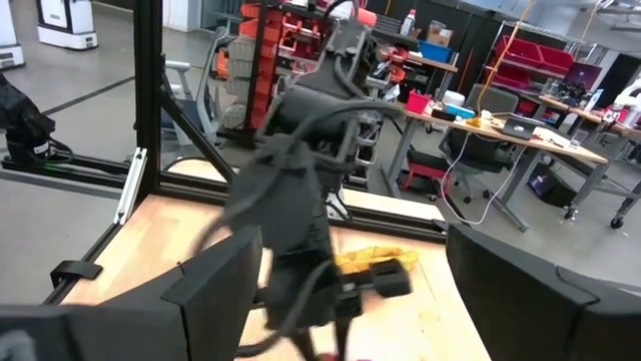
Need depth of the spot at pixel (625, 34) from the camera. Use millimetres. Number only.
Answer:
4278
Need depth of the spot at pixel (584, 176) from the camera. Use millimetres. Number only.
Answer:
3229
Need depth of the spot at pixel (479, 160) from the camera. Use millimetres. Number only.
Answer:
2853
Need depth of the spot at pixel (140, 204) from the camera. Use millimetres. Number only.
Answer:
656
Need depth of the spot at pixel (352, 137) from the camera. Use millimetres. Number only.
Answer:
284
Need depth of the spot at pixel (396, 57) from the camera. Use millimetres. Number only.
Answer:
2123
